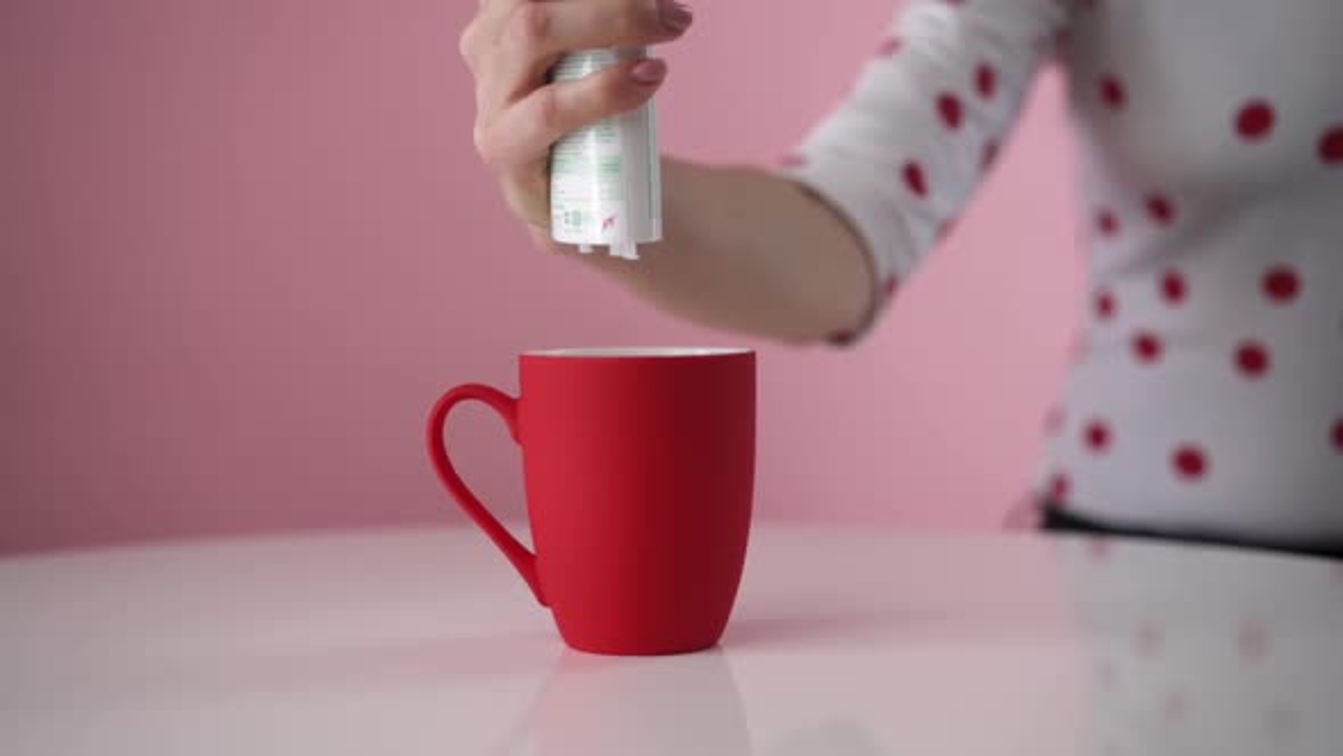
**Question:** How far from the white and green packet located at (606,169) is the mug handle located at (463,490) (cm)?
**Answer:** Around 13.6 centimeters, point to point.

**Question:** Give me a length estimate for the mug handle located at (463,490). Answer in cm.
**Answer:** My estimate is 8.6 centimeters.

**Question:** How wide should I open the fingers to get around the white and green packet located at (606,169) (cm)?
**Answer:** I'd say 3.7 centimeters.

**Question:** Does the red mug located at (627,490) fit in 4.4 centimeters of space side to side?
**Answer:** no

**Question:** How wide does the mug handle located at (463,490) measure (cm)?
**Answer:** About 3.0 centimeters, judging by the image.

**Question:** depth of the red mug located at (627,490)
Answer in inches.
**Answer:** 35.1 inches from the camera.

